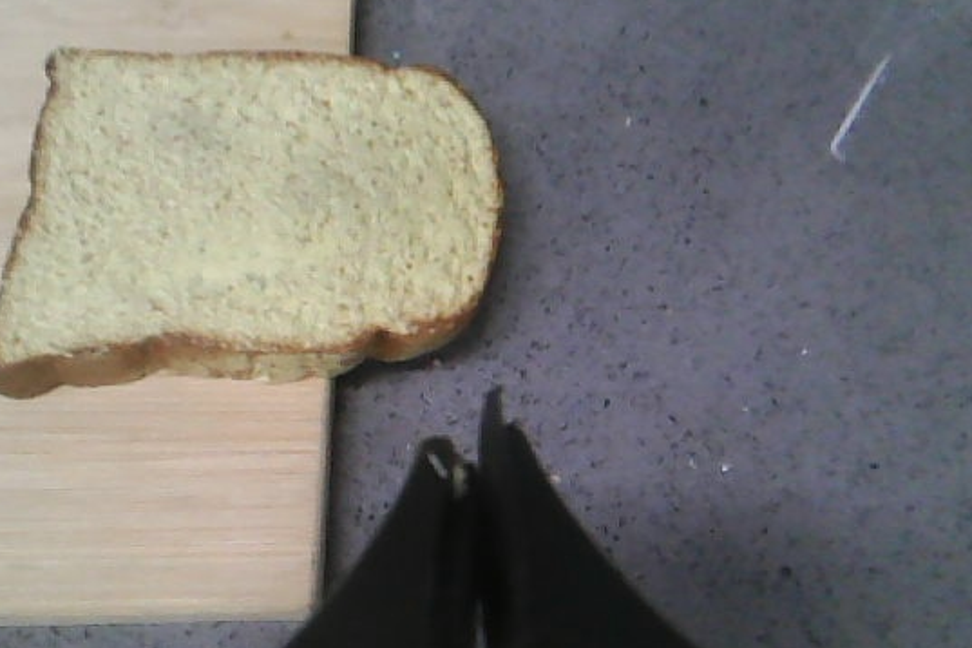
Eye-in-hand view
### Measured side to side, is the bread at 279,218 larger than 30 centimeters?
No

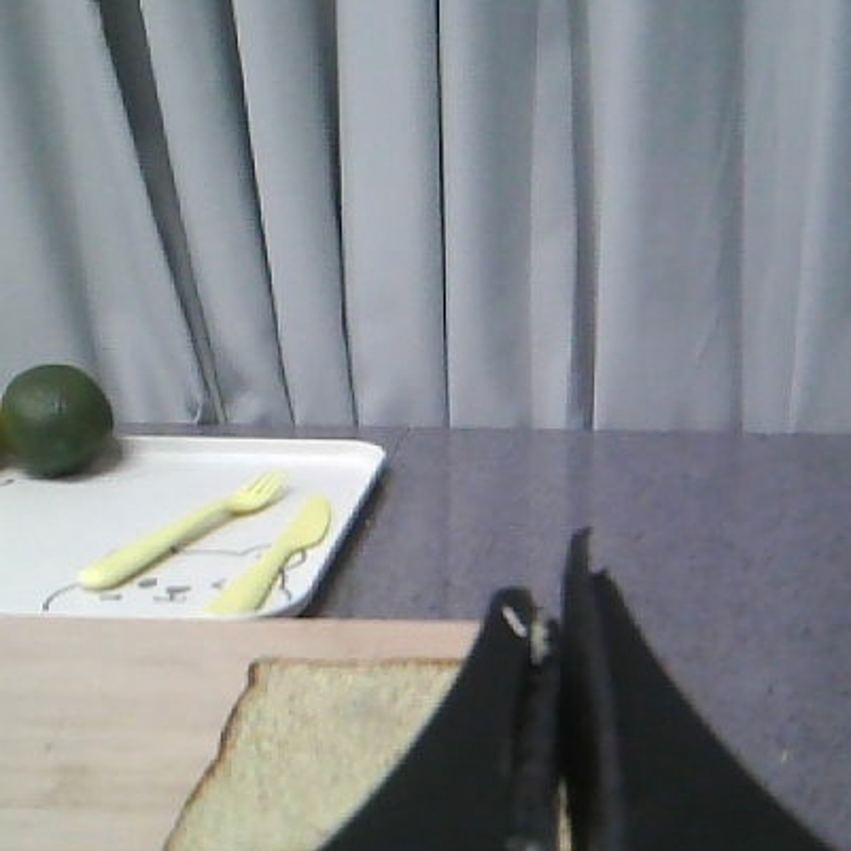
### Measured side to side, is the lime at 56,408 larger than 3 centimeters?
Yes

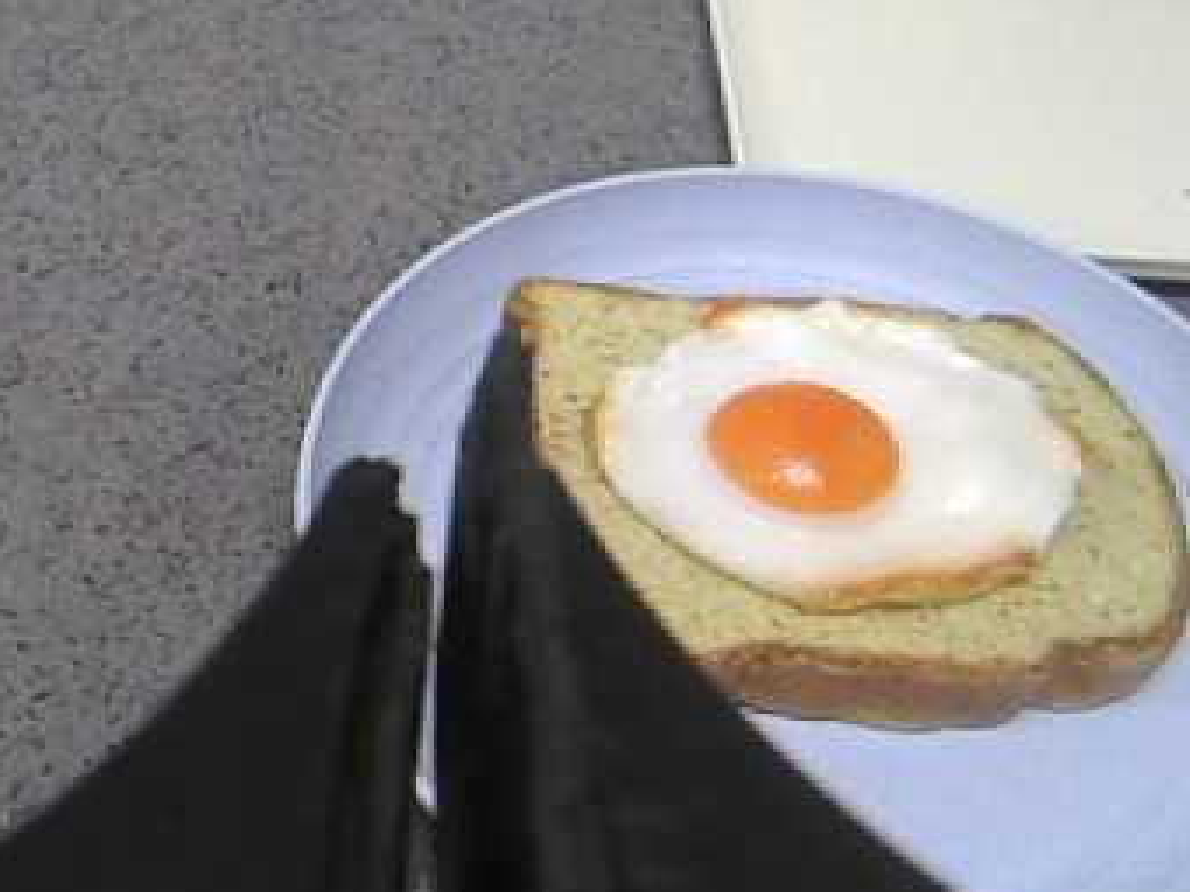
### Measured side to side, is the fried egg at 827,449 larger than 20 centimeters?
No

